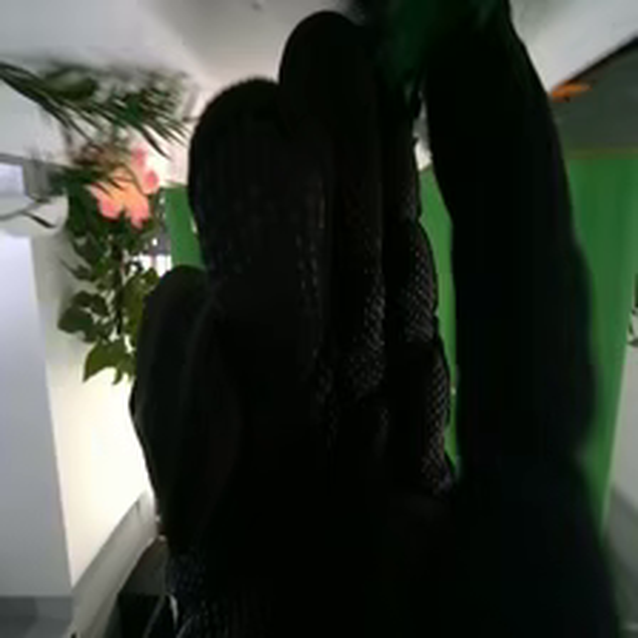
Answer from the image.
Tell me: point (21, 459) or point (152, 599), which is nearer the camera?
point (21, 459)
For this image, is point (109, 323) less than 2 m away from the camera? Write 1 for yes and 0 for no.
0
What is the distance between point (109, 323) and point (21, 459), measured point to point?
0.81 m
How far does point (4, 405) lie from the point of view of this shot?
2.37 m
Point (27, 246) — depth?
2.28 m
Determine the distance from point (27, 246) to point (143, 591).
2.00 m
